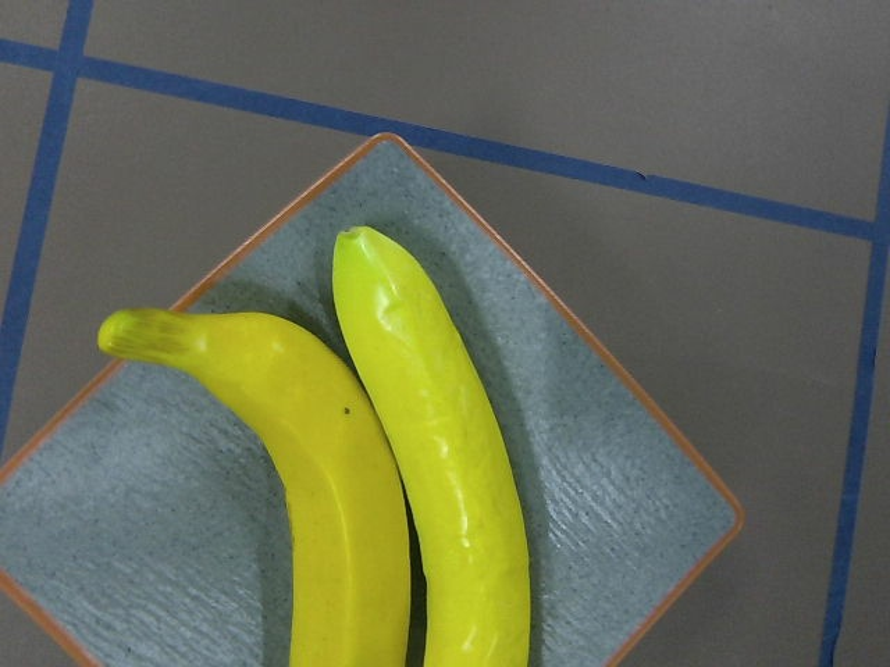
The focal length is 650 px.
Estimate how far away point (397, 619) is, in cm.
23.0
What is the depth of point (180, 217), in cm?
29.2
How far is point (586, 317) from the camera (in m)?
0.316
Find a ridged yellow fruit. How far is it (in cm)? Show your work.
Pixel: (412, 360)
Edge pixels: (397, 457), (499, 431)
Size in the image = √((499 − 397)² + (457 − 431)²) = 105 px
Physical size ≈ 3.9 cm
Depth = focal length × physical size / size in the image = 650 × 3.9 / 105 = 24.1 cm
